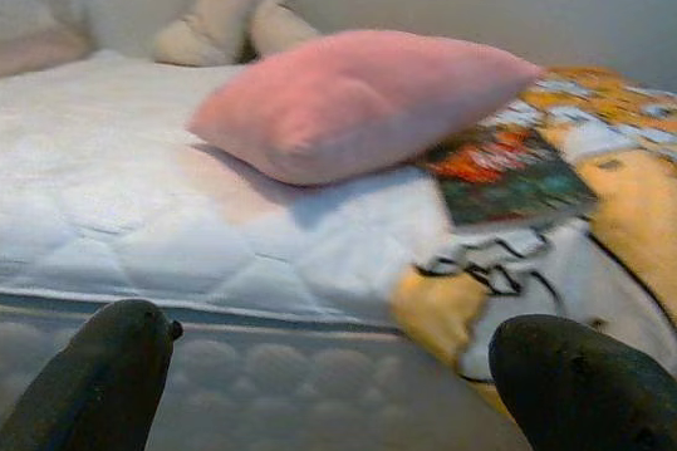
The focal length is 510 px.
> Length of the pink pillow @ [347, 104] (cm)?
38 cm
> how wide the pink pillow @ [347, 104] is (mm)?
161 mm
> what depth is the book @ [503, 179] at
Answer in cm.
54 cm
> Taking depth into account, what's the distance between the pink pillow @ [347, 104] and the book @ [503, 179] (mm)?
186 mm
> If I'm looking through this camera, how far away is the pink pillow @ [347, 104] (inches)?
20 in
